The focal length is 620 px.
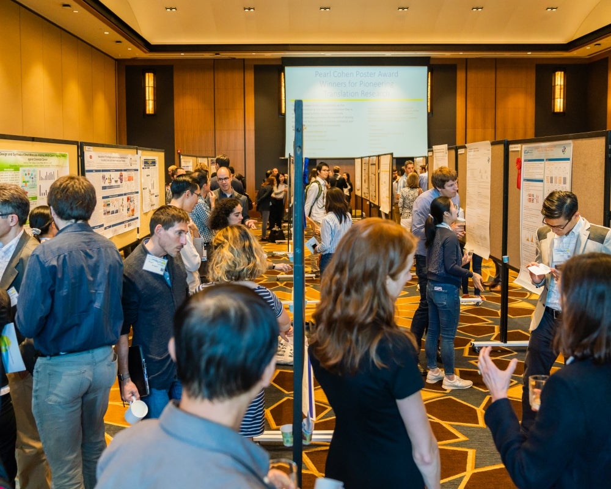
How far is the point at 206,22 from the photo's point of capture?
15.0 meters

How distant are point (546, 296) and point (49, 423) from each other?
8.49 feet

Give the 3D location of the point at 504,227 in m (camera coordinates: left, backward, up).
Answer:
(-1.67, -5.18, 0.14)

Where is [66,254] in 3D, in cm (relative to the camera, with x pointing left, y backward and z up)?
(92, -238, -4)

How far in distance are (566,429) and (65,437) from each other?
1901mm

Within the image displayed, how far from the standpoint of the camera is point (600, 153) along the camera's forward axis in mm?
3746

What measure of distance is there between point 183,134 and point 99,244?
15533mm

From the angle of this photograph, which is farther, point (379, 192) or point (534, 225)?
point (379, 192)

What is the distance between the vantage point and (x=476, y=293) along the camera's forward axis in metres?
7.31

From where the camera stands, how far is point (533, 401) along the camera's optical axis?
1.62 meters

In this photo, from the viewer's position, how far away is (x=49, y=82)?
497 inches

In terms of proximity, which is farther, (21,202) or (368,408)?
(21,202)

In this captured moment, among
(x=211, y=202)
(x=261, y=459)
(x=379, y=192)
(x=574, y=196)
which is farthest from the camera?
(x=379, y=192)

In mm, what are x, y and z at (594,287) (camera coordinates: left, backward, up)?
(-679, -1448, -101)

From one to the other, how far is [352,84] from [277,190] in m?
5.41

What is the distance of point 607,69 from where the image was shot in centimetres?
1669

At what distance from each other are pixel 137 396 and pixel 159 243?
68 centimetres

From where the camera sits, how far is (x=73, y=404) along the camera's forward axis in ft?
8.00

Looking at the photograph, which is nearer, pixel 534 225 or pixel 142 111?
pixel 534 225

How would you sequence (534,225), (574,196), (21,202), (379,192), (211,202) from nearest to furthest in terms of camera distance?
(21,202) → (574,196) → (534,225) → (211,202) → (379,192)

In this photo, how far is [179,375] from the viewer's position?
98cm

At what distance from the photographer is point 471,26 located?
1539 centimetres

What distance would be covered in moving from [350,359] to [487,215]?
4415 millimetres
